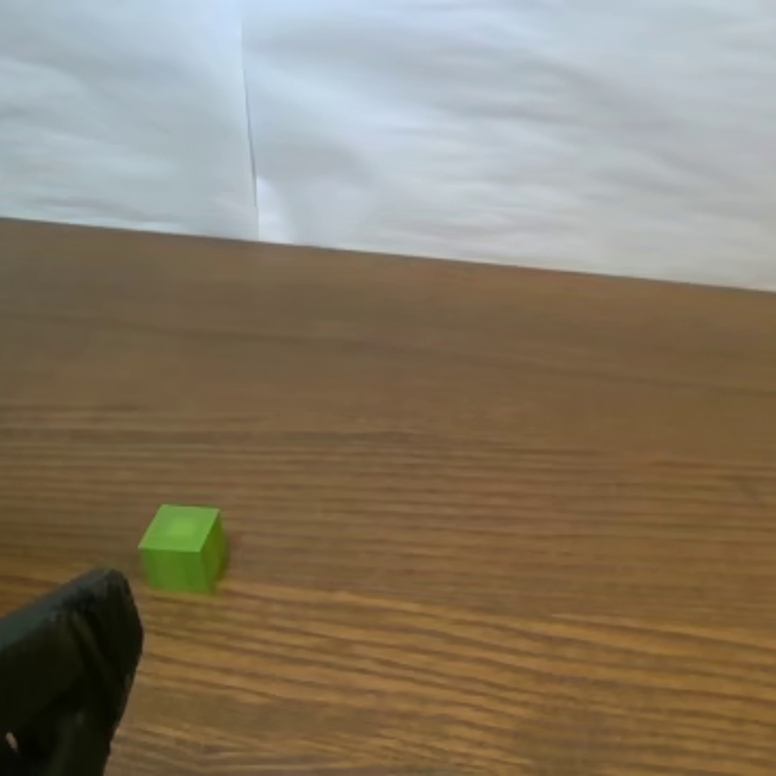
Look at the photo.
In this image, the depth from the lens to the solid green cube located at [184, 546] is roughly 0.30 m.
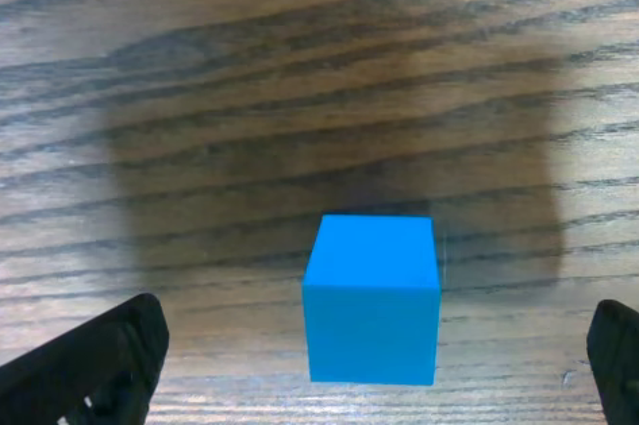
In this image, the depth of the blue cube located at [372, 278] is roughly 0.08 m.
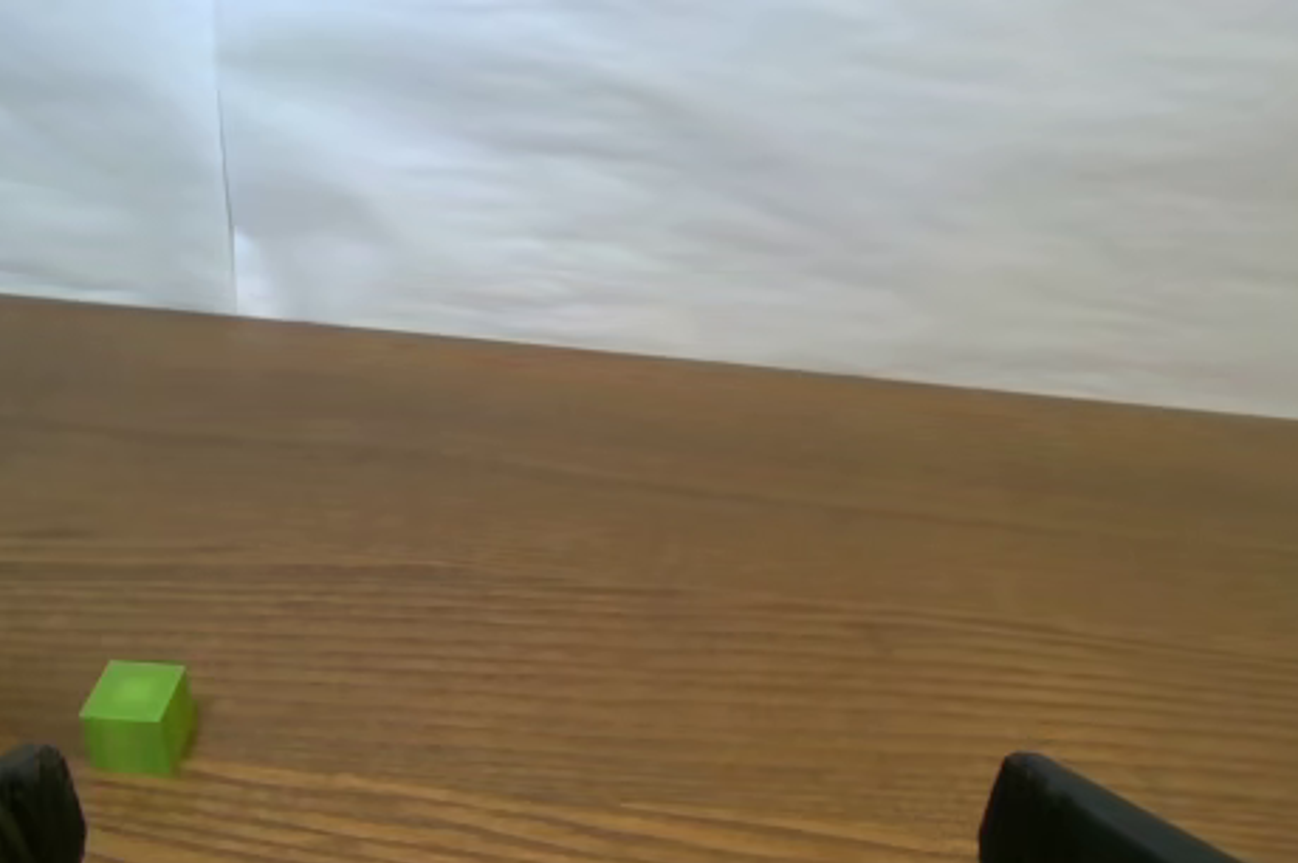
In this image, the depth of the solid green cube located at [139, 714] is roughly 0.30 m.
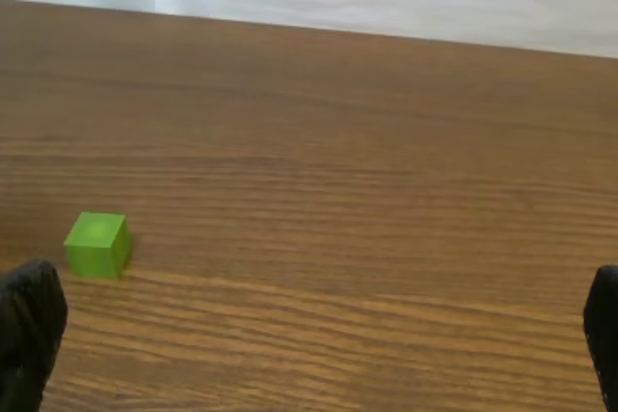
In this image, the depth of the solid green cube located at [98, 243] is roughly 0.30 m.
